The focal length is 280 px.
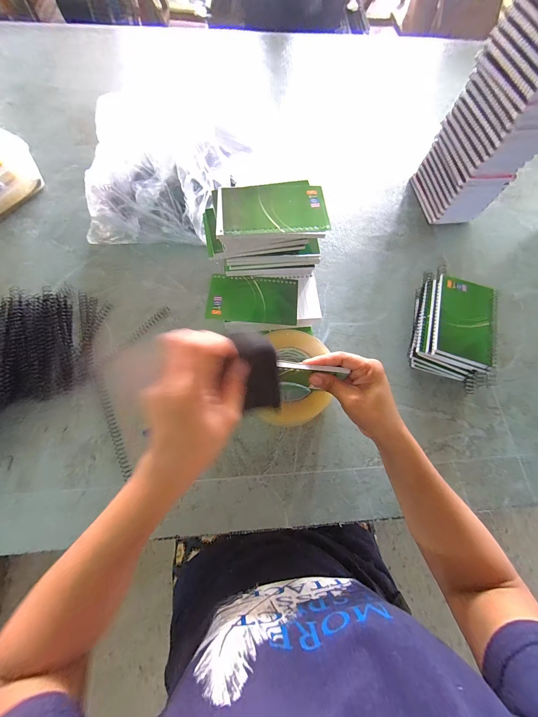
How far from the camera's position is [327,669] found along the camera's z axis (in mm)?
211

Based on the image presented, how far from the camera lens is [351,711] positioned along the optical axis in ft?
0.61

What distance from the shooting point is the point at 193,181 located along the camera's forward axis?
1.345 ft

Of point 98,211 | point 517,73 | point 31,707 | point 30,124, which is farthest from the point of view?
point 30,124

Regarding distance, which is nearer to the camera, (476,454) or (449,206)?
(476,454)

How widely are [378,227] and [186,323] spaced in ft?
1.35

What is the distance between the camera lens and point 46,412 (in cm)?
39.6

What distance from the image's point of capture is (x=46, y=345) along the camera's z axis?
415 mm

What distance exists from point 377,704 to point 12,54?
1.30 m

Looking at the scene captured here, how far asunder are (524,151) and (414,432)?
463 millimetres

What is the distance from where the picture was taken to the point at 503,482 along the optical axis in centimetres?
39.3

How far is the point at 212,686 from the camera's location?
0.662 ft

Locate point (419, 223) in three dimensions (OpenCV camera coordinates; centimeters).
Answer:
(29.8, -26.7, 56.0)

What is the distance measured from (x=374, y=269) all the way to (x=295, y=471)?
0.37m

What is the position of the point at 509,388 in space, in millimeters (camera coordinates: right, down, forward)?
(371, 46, 436)

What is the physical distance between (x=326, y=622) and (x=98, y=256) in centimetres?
59.7

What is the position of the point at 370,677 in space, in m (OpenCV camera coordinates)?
(0.073, 0.229, 0.203)

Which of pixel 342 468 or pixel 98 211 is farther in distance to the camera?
pixel 98 211

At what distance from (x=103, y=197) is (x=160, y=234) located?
0.10 m

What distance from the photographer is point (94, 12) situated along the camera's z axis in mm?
1054

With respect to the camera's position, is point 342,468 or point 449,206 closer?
point 342,468

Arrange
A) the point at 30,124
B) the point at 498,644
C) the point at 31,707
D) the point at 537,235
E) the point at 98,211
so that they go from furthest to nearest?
the point at 30,124
the point at 537,235
the point at 98,211
the point at 498,644
the point at 31,707

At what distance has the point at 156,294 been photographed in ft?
1.55
